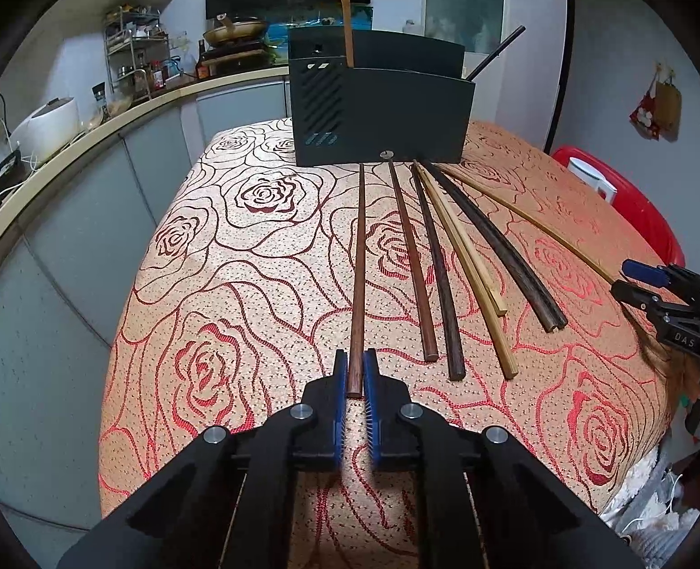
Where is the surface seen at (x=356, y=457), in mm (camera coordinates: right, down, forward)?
(3, 73, 100)

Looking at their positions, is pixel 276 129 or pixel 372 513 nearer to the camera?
pixel 372 513

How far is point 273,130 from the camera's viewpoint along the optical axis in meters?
0.42

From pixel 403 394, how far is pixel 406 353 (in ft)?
0.17

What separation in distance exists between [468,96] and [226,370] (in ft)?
1.16

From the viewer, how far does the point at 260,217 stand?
8.69 inches

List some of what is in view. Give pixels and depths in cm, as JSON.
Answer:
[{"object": "reddish chopstick", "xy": [357, 272], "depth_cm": 17.5}]

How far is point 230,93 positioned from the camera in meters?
0.82

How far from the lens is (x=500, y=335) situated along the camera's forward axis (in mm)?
136

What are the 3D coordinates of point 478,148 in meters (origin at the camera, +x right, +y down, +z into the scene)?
(0.208, -0.224, 0.377)

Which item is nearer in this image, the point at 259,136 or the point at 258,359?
the point at 258,359

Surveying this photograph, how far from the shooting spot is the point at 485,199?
0.25 meters

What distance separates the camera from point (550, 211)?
253 mm

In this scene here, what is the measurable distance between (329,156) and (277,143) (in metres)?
0.12

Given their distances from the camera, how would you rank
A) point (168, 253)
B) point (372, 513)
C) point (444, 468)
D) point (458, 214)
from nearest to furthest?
point (444, 468) < point (372, 513) < point (168, 253) < point (458, 214)

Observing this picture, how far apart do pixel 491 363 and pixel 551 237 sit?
0.567ft

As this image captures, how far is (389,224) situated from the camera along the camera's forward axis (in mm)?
212

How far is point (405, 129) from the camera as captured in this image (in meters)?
0.28
